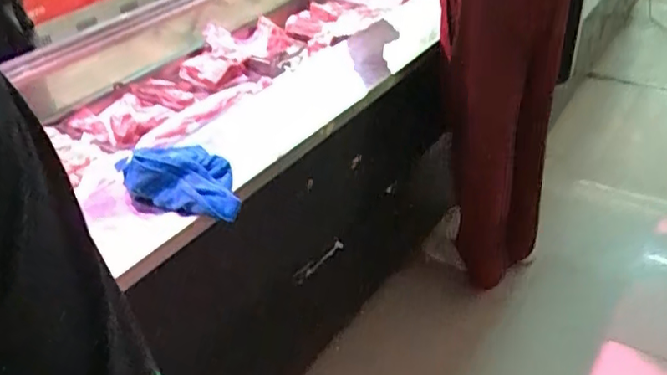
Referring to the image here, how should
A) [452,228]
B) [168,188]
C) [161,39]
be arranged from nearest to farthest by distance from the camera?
[161,39] → [168,188] → [452,228]

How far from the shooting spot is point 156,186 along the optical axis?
892 millimetres

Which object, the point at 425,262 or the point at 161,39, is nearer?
the point at 161,39

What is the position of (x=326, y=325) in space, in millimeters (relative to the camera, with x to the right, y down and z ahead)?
(-13, 256, 1121)

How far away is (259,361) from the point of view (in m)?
1.13

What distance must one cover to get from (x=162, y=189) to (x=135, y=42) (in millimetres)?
574

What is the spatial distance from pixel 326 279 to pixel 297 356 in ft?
0.55

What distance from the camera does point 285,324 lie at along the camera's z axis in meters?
1.11

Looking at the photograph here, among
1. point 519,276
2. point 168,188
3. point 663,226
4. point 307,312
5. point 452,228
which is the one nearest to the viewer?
point 168,188

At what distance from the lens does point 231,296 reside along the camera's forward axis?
3.526ft

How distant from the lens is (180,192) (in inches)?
35.38

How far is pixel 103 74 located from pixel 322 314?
0.79m

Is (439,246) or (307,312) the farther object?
(439,246)

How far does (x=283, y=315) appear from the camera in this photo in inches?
43.35

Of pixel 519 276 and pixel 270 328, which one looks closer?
pixel 270 328

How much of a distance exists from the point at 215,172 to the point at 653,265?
1.96 meters

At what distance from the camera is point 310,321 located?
1.10 metres

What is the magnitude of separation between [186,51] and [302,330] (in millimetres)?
856

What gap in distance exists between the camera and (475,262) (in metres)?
1.64

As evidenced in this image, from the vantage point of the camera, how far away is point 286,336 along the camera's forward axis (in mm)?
1129

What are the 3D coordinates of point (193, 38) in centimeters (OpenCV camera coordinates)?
(-7.2, -7.6, 30.9)

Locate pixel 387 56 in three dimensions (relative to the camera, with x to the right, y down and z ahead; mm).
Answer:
(137, -331, 1522)

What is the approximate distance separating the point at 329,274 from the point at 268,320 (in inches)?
5.74
